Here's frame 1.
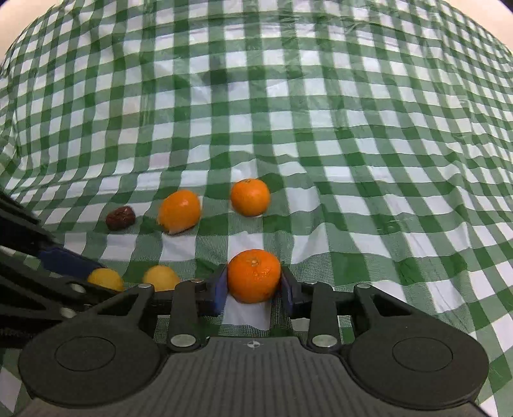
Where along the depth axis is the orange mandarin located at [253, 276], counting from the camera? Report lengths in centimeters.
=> The orange mandarin located at [253, 276] sits about 12.8 cm away.
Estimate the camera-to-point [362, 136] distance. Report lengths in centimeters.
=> It's roughly 30.8 cm from the lens.
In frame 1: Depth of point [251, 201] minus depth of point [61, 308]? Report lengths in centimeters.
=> Around 14.4 cm deeper.
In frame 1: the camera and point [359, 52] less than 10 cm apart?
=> no
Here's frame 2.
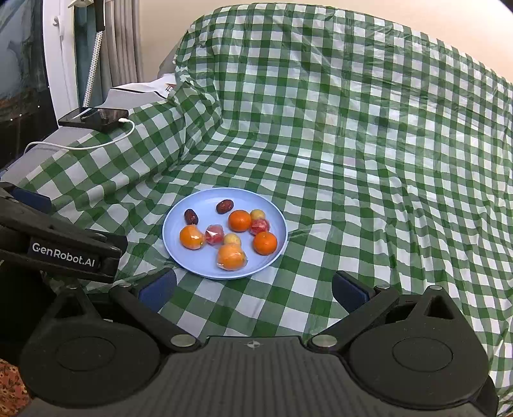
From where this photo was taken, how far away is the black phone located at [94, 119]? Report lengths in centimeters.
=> The depth is 35.3 cm.
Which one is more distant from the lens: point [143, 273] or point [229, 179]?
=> That would be point [229, 179].
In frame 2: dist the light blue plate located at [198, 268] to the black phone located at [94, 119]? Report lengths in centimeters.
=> I get 34.2 cm.
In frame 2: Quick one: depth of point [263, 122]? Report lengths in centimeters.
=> Around 63.6 cm.
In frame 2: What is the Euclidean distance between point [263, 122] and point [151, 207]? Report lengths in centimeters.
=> Around 39.1 cm, point to point.
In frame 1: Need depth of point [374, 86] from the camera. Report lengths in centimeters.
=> The camera is 32.5 cm from point [374, 86].
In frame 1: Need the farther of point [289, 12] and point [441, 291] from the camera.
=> Point [289, 12] is further away.
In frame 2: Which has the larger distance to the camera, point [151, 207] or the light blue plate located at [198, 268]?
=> It's point [151, 207].
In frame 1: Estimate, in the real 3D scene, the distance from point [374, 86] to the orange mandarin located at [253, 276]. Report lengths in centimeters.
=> Best guess: 37.5 cm.
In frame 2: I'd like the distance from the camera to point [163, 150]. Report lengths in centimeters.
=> That's 47.2 cm.
